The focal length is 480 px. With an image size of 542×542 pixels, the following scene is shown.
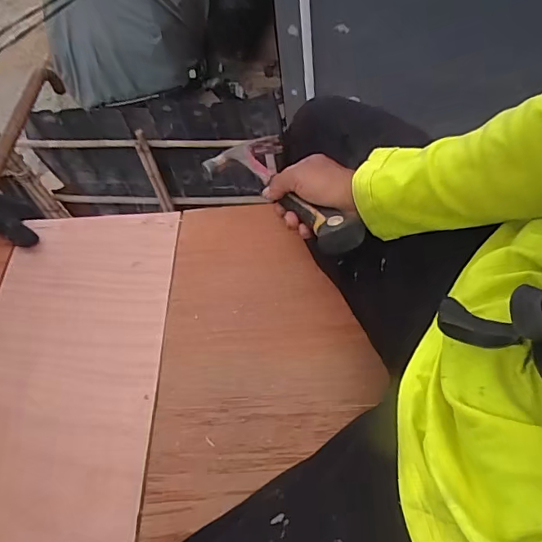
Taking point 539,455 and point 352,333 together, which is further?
point 352,333

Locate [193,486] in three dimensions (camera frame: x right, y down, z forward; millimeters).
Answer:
(-77, 222, 499)

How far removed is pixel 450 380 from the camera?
0.325 meters

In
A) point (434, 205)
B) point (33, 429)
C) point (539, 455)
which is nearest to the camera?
point (539, 455)

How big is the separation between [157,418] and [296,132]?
410 millimetres

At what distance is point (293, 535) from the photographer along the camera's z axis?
1.111 feet

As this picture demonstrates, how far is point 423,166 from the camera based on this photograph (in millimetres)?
419

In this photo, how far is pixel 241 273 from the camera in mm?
636

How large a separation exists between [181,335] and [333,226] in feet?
0.832

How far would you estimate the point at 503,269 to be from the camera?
1.173 ft

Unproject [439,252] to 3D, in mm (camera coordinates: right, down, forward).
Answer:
(164, -18, 447)

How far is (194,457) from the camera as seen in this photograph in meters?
0.514

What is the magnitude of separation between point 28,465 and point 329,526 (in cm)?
35.9

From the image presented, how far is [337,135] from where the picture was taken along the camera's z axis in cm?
65.3

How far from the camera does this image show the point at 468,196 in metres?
0.405

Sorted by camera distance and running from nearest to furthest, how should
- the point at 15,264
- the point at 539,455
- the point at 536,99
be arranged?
1. the point at 539,455
2. the point at 536,99
3. the point at 15,264

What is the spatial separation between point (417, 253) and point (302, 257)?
19.6cm

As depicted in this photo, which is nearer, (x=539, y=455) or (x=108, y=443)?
(x=539, y=455)

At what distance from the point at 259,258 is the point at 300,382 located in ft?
0.593

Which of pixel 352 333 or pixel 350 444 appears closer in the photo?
pixel 350 444

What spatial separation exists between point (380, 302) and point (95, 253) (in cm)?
41.1

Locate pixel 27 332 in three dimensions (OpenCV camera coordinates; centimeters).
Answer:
(-29.8, 7.6, 62.4)

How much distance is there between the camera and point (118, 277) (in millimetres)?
656
